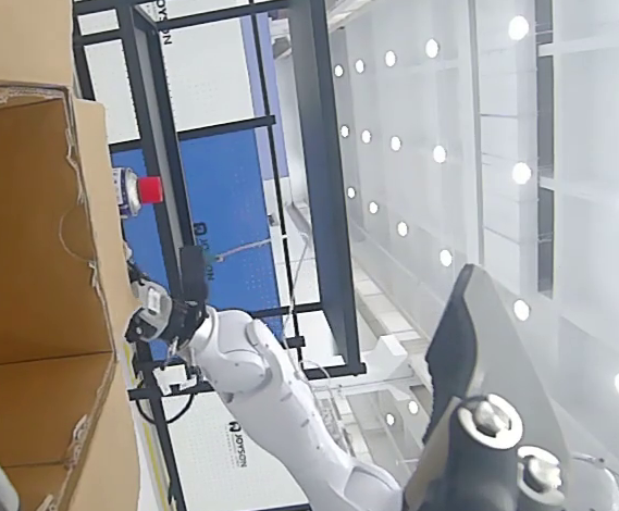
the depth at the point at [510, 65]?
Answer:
5477 millimetres.
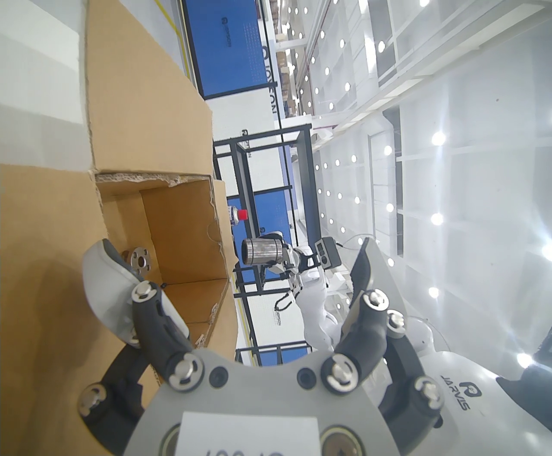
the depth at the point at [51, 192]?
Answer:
99 millimetres.
